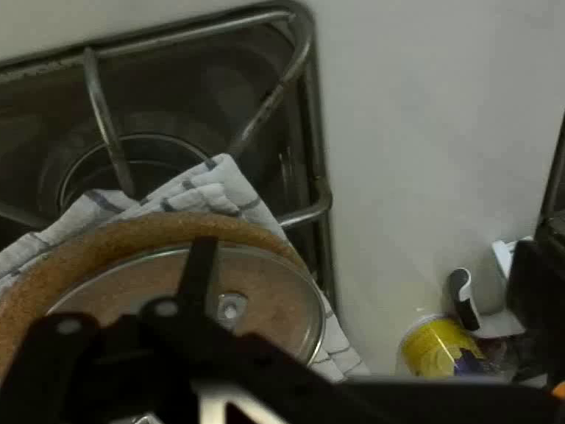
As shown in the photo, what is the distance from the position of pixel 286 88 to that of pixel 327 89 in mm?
27

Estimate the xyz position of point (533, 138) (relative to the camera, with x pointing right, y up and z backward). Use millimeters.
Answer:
(167, 49, -365)

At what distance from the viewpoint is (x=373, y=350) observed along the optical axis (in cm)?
45.6

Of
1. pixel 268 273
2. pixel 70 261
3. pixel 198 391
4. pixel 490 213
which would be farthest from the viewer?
pixel 490 213

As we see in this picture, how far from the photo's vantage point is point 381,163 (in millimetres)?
340

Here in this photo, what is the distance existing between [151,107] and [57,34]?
0.187 ft

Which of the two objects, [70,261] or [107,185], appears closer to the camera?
[70,261]

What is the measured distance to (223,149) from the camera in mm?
303

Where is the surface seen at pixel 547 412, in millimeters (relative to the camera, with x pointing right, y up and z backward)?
(44, -33, -91)

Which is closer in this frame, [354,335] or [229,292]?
[229,292]

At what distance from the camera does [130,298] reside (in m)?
0.238

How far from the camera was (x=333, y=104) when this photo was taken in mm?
304

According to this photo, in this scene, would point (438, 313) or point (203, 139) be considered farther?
point (438, 313)

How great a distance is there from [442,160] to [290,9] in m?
0.150

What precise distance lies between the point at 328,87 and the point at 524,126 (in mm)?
146

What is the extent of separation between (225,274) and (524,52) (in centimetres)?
21.8

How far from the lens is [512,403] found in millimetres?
94

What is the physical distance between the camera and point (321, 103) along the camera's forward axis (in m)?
0.301

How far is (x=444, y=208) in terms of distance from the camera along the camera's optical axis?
37.9cm

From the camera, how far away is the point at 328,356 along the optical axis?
0.369 m

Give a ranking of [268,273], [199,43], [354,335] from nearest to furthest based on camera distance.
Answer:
[199,43] → [268,273] → [354,335]

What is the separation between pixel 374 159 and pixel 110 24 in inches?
6.77

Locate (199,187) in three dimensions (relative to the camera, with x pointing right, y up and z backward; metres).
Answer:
(-0.042, 0.012, -0.267)
